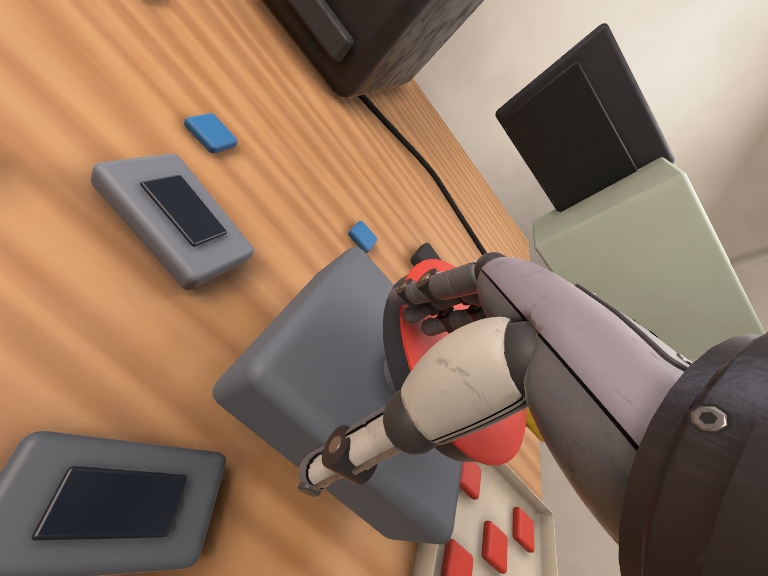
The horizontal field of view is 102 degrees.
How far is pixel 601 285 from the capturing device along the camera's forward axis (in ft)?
4.662

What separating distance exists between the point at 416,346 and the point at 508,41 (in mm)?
2338

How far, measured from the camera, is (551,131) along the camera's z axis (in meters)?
1.333

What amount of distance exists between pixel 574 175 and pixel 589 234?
289 millimetres

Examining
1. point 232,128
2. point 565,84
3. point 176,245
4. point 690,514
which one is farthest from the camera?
point 565,84

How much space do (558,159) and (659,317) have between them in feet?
2.785

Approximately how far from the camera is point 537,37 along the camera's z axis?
179.4 cm

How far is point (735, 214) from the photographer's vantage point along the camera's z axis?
195.2 centimetres

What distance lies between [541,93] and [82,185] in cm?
151.8

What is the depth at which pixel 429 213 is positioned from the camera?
30.60 inches

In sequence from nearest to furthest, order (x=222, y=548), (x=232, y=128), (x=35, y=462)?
(x=35, y=462), (x=222, y=548), (x=232, y=128)

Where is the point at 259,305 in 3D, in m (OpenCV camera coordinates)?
(-0.139, 0.020, 0.349)

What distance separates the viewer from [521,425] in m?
0.241

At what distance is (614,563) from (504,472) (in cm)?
154.0

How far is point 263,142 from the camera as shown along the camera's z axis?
46.4cm

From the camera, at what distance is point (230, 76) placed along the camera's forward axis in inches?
18.64

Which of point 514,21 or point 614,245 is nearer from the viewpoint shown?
point 614,245

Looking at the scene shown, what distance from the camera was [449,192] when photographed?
3.099 ft

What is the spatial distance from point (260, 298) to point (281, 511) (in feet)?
0.681

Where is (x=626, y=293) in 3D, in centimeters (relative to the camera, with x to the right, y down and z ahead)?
(108.9, 2.5, 140.4)

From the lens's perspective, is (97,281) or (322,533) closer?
(97,281)

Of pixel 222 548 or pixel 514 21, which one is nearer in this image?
pixel 222 548

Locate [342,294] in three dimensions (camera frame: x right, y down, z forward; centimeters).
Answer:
(-3.7, 0.6, 27.6)
